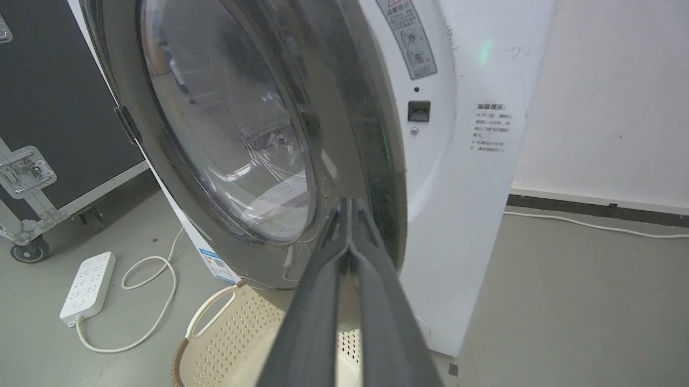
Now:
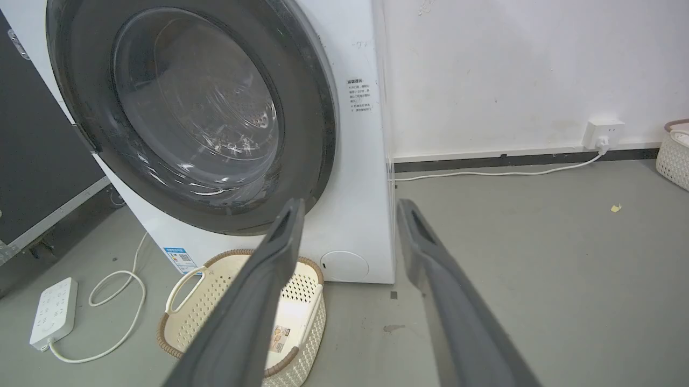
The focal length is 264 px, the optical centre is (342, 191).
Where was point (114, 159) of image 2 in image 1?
[155, 154]
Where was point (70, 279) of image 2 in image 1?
[109, 254]
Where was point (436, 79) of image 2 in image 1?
[546, 98]
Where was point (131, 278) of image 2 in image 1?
[165, 267]
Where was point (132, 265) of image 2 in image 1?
[169, 251]
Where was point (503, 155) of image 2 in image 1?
[612, 204]
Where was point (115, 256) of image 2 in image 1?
[156, 237]
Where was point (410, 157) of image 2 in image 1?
hidden
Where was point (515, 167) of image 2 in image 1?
[625, 222]
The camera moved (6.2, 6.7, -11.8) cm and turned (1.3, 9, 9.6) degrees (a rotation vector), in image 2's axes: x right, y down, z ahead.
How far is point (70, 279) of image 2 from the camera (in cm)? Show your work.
Same point in image 1: (109, 254)
Lens distortion: too large to triangulate
Depth ~ 82.6 cm
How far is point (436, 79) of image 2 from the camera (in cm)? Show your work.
Same point in image 1: (546, 98)
Lens distortion: too large to triangulate
Depth ~ 83.7 cm
